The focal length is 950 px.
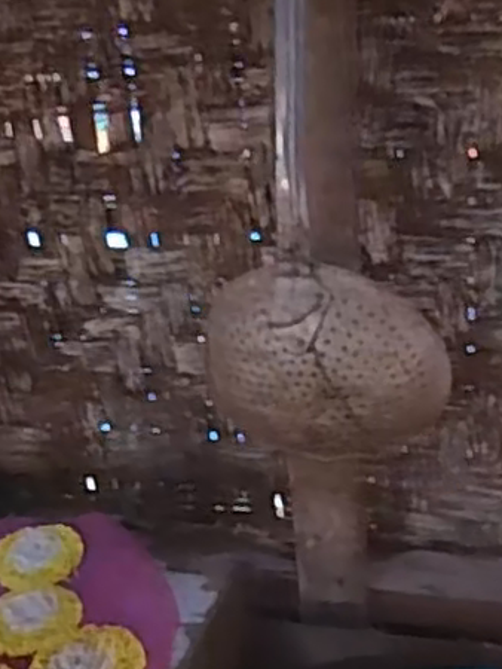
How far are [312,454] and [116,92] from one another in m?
0.356

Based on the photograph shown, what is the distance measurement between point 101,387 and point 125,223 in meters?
0.189

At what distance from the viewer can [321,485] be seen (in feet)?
2.558

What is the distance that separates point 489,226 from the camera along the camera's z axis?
0.812m

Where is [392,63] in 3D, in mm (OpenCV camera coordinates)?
(112, -212, 781)

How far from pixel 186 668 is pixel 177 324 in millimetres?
362

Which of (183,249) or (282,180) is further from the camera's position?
(183,249)

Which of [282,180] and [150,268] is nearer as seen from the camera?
[282,180]

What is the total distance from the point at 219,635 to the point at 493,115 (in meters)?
0.466

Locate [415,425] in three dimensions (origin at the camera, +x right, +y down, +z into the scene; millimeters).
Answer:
(122, 69, 702)

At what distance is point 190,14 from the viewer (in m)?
0.807

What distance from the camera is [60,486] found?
3.452ft

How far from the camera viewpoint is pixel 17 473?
106.6 cm

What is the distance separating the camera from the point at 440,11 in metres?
0.761

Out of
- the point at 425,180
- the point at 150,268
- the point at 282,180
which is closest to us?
the point at 282,180

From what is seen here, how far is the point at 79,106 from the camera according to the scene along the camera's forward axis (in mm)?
857

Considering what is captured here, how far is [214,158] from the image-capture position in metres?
0.848

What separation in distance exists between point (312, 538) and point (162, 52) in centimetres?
42.9

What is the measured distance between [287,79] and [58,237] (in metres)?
0.358

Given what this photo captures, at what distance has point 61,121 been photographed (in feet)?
2.836

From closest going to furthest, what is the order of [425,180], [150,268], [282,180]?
[282,180] < [425,180] < [150,268]

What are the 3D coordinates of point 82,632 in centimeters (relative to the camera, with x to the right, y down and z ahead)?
(-12.5, 22.1, 68.2)
